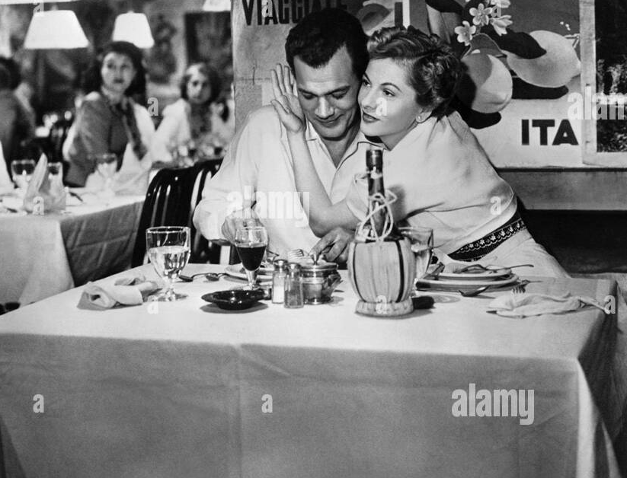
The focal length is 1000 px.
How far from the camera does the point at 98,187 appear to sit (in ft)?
12.4

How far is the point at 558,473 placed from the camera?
56.6 inches

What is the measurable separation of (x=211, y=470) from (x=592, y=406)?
1.91ft

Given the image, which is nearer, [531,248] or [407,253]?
[407,253]

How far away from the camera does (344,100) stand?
259 centimetres

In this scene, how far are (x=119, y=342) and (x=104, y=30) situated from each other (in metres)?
4.97

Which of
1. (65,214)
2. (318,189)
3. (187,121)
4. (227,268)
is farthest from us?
(187,121)

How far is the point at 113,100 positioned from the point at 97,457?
4.94 m

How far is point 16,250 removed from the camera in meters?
3.01

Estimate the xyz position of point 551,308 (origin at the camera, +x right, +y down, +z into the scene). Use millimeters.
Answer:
(371, 109, 1573)

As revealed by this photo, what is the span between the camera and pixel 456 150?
2419mm

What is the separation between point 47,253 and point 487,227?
4.46 ft

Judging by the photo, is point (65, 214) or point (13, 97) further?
point (13, 97)

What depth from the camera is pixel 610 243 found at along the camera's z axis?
2.70m

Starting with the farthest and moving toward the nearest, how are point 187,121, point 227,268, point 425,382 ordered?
point 187,121 → point 227,268 → point 425,382

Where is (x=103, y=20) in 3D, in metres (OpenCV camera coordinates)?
(-1.31, -1.36, 6.15)

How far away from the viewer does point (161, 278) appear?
5.91 feet

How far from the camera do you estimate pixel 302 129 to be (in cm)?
258

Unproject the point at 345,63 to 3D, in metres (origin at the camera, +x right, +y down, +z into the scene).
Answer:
(0.08, -0.45, 2.55)

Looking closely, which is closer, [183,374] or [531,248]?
[183,374]

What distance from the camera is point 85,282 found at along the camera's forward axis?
3.20 metres

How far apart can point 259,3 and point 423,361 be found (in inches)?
69.3

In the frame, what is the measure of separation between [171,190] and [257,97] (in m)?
0.42
